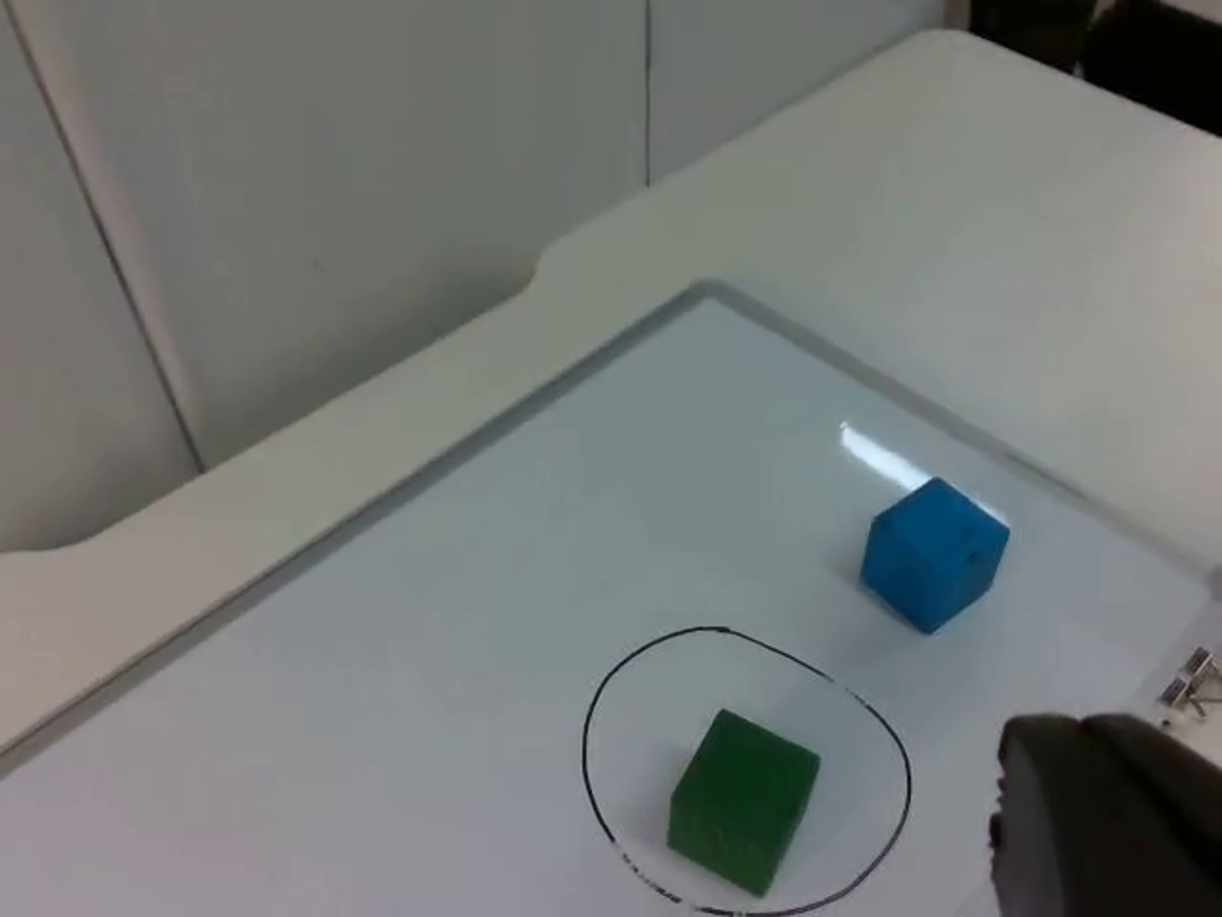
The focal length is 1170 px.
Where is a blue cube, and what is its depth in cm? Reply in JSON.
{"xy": [936, 545], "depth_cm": 58.6}
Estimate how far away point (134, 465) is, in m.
0.715
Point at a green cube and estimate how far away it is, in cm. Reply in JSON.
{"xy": [739, 797], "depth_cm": 49.5}
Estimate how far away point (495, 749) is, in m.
0.568
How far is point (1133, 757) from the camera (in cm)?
10.5
